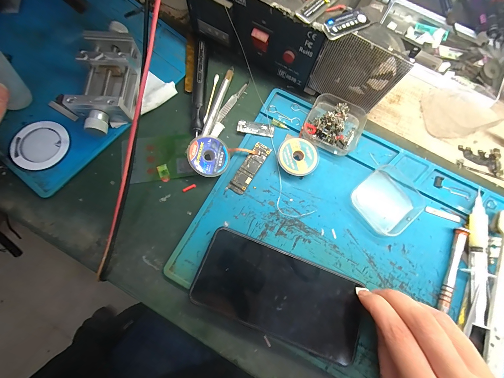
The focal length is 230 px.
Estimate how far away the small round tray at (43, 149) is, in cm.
24.7
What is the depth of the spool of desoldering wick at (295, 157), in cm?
25.8
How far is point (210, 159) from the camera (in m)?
0.247
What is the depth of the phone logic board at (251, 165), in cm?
25.6
